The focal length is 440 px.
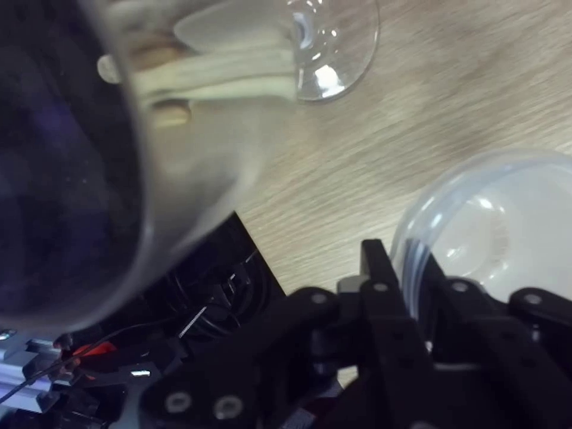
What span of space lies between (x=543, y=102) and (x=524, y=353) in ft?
0.589

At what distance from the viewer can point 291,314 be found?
11.2 centimetres

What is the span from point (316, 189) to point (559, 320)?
18.8cm

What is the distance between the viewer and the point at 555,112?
0.720 ft

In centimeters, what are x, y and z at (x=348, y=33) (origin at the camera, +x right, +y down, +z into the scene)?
(3.4, -9.8, 23.6)

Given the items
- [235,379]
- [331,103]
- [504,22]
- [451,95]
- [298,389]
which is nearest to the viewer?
[235,379]

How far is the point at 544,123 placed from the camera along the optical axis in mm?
223

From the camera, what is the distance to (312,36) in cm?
24.2

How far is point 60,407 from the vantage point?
0.382m

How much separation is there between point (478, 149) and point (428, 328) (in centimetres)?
14.2

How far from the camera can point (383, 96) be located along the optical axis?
0.245 meters

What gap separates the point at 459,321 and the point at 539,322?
2.2cm

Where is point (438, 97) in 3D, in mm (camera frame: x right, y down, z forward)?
(84, -64, 236)

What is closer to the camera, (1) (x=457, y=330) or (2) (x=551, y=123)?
(1) (x=457, y=330)

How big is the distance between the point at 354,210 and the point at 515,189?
96 mm

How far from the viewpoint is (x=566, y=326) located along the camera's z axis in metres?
0.104

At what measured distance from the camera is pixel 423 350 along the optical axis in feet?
0.297

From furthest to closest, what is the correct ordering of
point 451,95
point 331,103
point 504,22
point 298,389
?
point 331,103 → point 451,95 → point 504,22 → point 298,389

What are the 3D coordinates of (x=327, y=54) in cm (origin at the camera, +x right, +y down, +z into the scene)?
(2.3, -8.9, 24.4)

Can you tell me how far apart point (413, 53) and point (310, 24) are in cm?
5.8

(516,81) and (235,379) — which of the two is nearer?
(235,379)

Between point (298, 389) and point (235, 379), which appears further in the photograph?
point (298, 389)

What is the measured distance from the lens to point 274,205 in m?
0.297
